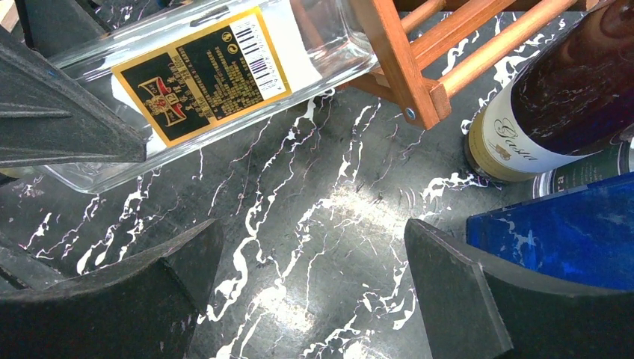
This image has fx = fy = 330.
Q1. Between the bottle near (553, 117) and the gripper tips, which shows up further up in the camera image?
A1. the bottle near (553, 117)

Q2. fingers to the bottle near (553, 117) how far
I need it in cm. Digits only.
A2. 16

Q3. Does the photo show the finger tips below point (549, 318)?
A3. no

